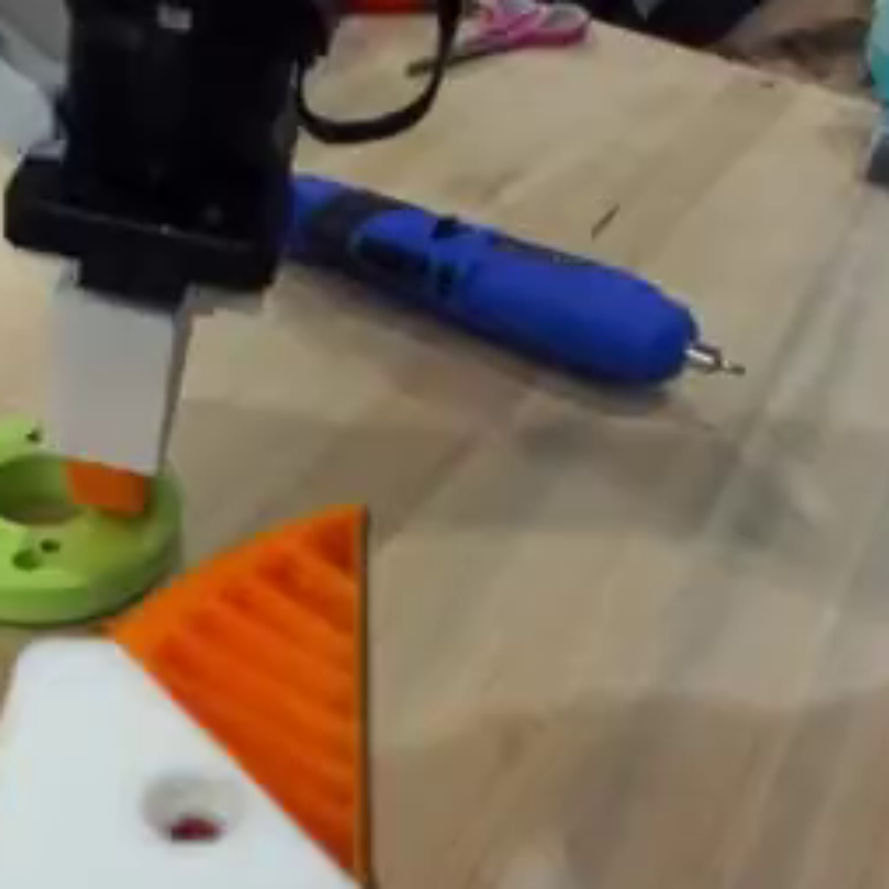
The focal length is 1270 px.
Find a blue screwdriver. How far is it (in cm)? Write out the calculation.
Location: (572, 313)
Edge pixels: (497, 340), (527, 243)
Span in the image = sqrt((527 - 497)^2 + (340 - 243)^2) = 102 px
Actual span: about 4.3 cm
Distance = focal length * actual span / span in the image = 1270 * 4.3 / 102 = 53.5 cm
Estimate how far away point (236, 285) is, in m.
0.315
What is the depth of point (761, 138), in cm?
81.3
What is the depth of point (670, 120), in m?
0.814
